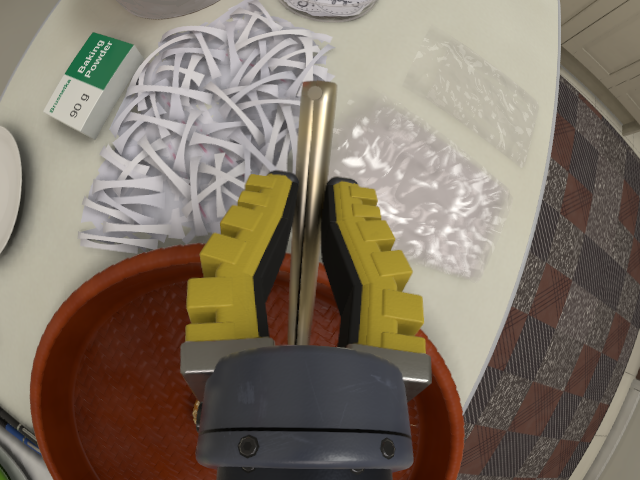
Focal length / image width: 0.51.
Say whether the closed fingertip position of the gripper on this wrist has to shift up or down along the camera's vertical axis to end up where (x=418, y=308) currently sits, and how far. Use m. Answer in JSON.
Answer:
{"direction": "down", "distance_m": 0.026}

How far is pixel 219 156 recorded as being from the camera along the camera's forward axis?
0.25 metres

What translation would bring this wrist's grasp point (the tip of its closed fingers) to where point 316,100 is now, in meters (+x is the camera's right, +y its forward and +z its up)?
(0.003, -0.006, 0.046)

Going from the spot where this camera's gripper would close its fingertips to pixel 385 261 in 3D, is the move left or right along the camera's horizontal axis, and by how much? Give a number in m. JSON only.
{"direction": "right", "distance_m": 0.024}

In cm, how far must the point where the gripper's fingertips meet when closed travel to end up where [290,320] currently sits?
4.8

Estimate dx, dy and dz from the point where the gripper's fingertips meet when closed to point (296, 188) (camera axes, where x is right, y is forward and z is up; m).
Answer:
(-0.004, -0.002, 0.012)

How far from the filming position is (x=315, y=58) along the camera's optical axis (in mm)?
252

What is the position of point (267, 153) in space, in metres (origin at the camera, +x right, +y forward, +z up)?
(-0.041, 0.248, 0.068)

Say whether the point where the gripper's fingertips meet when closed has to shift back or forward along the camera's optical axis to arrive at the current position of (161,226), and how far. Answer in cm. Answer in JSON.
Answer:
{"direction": "forward", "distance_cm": 12.2}

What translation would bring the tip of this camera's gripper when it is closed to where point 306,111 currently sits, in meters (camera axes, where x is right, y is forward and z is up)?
(-0.001, -0.002, 0.042)

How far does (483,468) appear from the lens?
3.468ft

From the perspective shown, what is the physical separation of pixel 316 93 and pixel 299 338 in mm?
103

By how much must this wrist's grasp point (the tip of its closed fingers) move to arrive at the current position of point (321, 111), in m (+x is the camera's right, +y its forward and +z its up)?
(0.005, -0.004, 0.042)

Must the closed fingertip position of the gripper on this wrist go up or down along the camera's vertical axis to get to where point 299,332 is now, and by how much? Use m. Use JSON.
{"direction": "down", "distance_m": 0.048}

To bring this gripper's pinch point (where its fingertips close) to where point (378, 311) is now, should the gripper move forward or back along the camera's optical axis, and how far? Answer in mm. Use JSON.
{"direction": "back", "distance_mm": 37}

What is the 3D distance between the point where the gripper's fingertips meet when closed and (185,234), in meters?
0.17

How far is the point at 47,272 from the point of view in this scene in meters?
0.24

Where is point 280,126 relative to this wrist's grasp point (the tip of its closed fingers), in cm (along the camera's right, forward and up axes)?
(-2.7, 12.6, 8.3)
